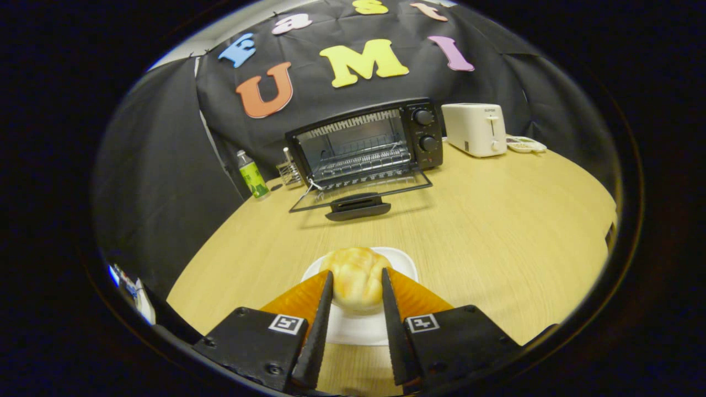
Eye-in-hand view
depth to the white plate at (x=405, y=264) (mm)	191
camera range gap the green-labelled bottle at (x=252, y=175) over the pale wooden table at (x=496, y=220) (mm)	320
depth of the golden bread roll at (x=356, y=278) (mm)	129
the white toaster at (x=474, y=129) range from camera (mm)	332
